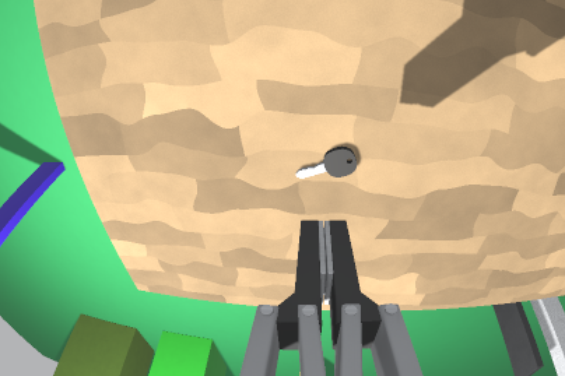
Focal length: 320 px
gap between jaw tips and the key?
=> Approximately 67 mm.
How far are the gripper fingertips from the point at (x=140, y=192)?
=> The point at (x=140, y=192) is 168 mm away.
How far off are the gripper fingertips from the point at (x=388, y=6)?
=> About 130 mm.
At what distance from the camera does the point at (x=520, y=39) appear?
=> Maybe 156 mm.
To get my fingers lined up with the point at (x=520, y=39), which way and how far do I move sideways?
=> 125 mm to the right to line up with the point at (x=520, y=39).
